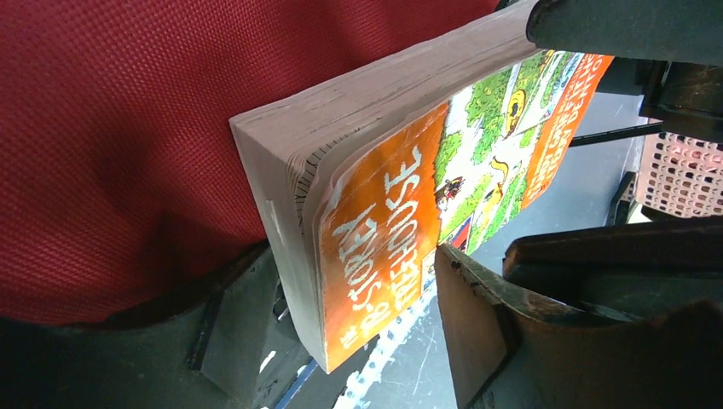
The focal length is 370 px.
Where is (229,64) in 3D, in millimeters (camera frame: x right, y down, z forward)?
(-34, -37, 96)

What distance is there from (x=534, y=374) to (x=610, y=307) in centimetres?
2.7

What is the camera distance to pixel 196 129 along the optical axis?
3.84 inches

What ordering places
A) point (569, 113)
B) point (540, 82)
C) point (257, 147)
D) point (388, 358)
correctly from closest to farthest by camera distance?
point (257, 147)
point (540, 82)
point (569, 113)
point (388, 358)

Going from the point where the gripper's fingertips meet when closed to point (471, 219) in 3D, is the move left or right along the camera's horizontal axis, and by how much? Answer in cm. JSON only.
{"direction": "right", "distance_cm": 5.8}

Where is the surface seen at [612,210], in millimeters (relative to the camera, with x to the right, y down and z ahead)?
(399, 6, 579)

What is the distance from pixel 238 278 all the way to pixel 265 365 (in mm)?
96

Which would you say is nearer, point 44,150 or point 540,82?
point 44,150

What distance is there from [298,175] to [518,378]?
0.214 feet

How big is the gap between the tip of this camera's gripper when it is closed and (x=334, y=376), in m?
0.11

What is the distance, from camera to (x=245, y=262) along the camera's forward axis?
0.382ft

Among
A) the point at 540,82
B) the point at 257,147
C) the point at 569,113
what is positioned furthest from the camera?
the point at 569,113

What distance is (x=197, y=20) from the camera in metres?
0.08

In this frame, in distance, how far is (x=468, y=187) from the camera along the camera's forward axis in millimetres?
161

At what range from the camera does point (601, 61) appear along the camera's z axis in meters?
0.19

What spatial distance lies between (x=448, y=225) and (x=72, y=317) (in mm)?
138

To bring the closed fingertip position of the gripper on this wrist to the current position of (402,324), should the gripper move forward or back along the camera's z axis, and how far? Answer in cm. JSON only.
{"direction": "forward", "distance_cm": 10.5}

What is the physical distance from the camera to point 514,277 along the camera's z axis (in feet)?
0.26

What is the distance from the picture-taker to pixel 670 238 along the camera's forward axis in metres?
0.06

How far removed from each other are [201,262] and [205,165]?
33 millimetres

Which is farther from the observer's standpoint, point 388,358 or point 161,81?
point 388,358

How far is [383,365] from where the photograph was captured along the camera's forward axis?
0.25m

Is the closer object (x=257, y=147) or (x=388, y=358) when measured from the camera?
(x=257, y=147)

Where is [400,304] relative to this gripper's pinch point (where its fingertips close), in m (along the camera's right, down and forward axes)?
(0.021, 0.028, 0.023)

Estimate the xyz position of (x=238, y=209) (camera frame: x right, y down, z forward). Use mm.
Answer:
(-40, 1, 119)

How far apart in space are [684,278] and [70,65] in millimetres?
119

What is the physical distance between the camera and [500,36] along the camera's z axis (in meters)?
0.14
